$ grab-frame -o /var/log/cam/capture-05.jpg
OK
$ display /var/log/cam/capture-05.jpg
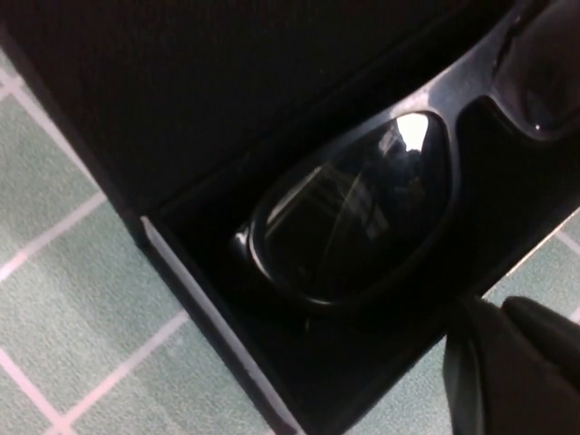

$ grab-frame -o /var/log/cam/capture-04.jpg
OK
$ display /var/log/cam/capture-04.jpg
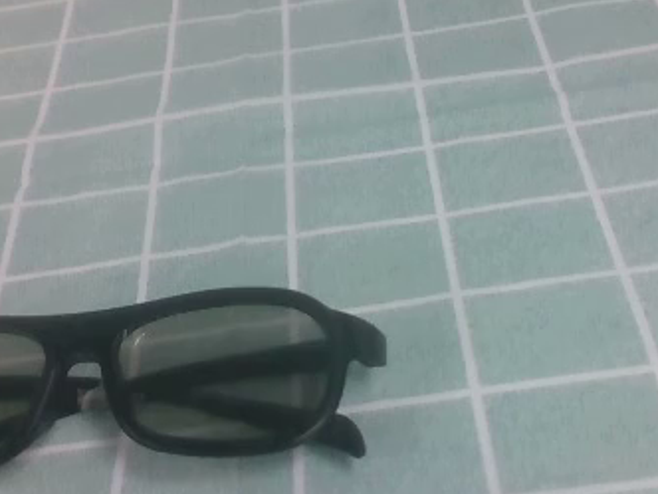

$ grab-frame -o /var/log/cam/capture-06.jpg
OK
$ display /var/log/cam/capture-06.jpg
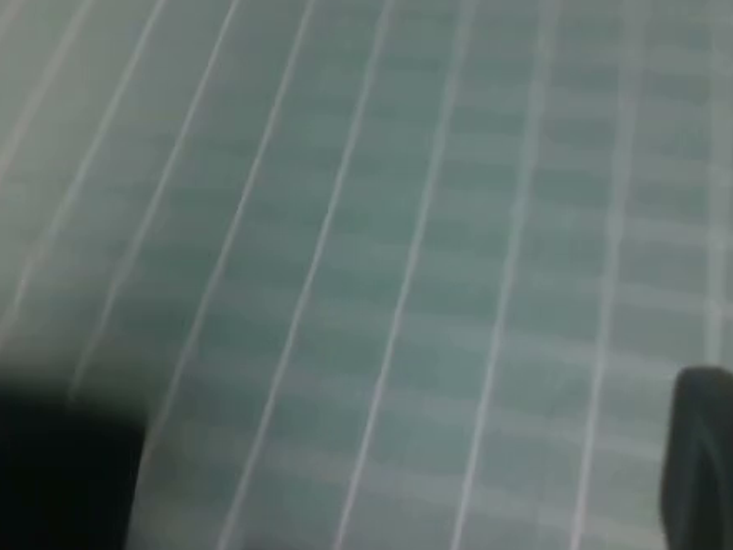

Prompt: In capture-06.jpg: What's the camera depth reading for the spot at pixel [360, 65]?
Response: approximately 60.4cm

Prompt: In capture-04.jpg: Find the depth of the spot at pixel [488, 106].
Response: approximately 44.7cm

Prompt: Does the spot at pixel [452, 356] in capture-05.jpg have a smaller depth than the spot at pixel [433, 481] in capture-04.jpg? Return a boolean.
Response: true

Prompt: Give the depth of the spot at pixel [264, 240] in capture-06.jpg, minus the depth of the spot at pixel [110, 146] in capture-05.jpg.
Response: 43.0cm

